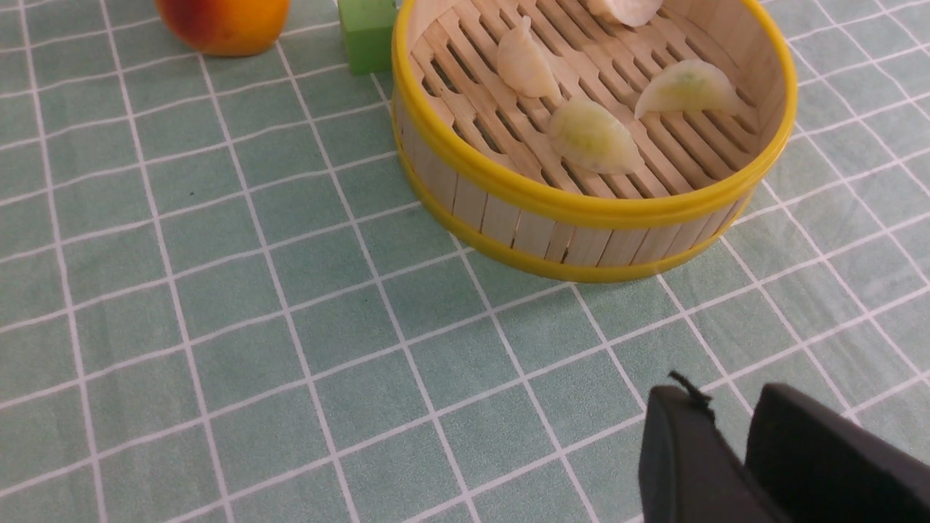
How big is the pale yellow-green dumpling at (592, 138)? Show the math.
Physical size: about 5.5 cm
Endpoints: (554, 112), (637, 168)
Size in pixels = sqrt((637 - 554)^2 + (168 - 112)^2) = 100 px
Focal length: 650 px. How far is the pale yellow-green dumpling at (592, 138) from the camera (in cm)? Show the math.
Depth = focal length * physical size / size in pixels = 650 * 5.5 / 100 = 35.8 cm
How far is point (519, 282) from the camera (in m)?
0.35
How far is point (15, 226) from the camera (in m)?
0.35
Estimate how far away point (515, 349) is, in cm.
33.3
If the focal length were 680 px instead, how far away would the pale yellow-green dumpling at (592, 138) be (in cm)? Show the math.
Depth = focal length * physical size / size in pixels = 680 * 5.5 / 100 = 37.4 cm
